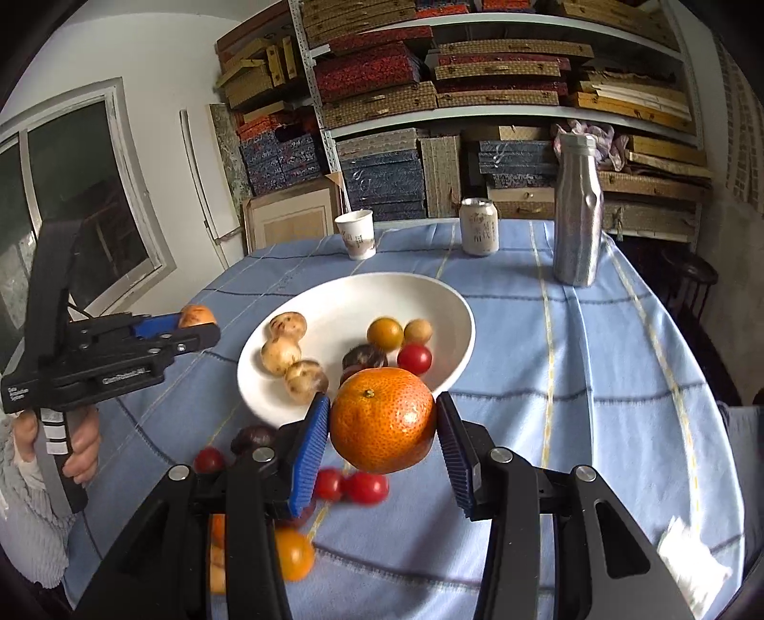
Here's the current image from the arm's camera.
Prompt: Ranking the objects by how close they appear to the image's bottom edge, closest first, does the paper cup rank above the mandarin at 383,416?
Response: No

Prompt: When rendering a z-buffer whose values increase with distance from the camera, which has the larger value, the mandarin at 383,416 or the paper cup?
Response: The paper cup

